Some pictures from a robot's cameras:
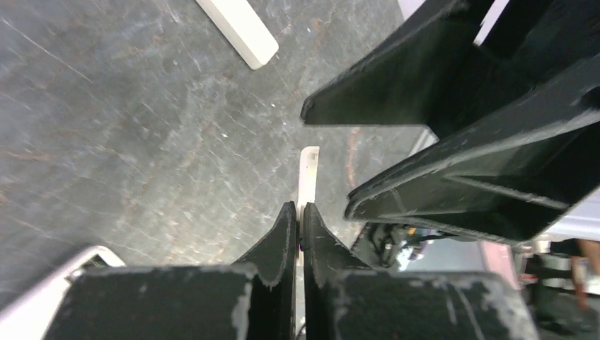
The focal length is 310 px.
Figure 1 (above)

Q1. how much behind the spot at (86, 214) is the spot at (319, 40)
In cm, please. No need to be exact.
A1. 19 centimetres

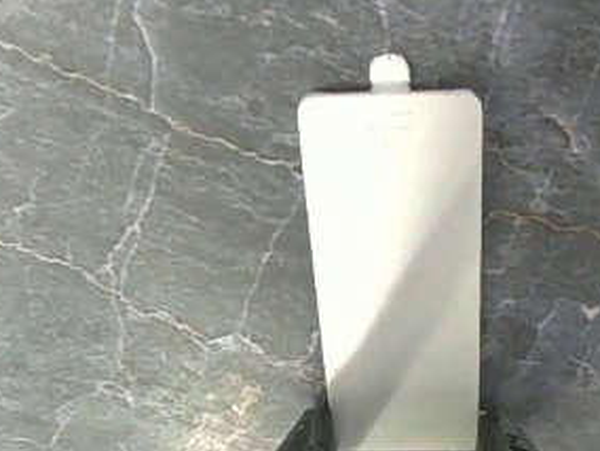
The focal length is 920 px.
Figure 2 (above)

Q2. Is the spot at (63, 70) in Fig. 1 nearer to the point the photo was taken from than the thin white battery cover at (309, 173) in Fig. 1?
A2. no

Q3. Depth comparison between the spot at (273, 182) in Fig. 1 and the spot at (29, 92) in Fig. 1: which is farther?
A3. the spot at (273, 182) in Fig. 1

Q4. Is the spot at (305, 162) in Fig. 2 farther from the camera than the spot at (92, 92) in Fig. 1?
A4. no

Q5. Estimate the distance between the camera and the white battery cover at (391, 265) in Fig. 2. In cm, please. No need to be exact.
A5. 13 centimetres

